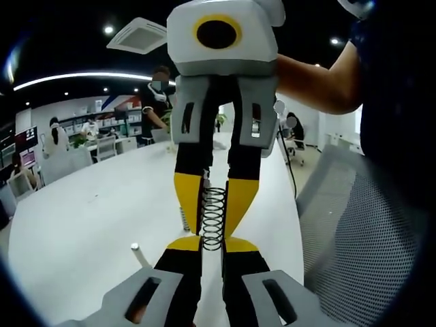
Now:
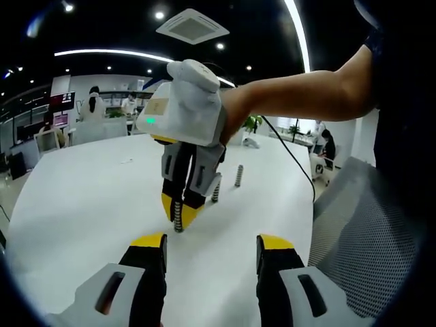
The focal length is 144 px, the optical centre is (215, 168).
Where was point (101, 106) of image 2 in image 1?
[64, 136]
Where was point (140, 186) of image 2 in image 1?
[110, 226]
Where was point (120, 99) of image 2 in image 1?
[81, 124]
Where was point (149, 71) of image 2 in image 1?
[105, 89]
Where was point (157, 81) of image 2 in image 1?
[115, 98]
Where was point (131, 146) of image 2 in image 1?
[96, 177]
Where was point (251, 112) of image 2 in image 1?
moved
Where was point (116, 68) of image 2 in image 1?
[73, 92]
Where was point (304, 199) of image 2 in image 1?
[284, 198]
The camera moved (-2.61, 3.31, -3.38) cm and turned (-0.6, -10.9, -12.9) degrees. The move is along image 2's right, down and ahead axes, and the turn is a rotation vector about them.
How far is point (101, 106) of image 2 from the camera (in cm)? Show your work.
Match in image 1: (64, 136)
Lens distortion: too large to triangulate
Depth by eye ≈ 166.9 cm
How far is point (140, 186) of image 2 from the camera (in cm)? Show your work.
Match in image 1: (110, 226)
Lens distortion: too large to triangulate
Depth by eye ≈ 32.0 cm
